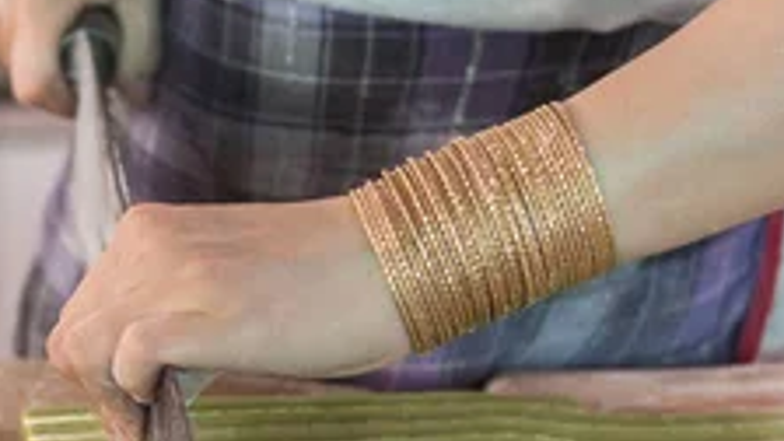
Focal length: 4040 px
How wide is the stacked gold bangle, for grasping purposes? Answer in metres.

0.07 metres

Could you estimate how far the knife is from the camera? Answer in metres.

1.63 metres

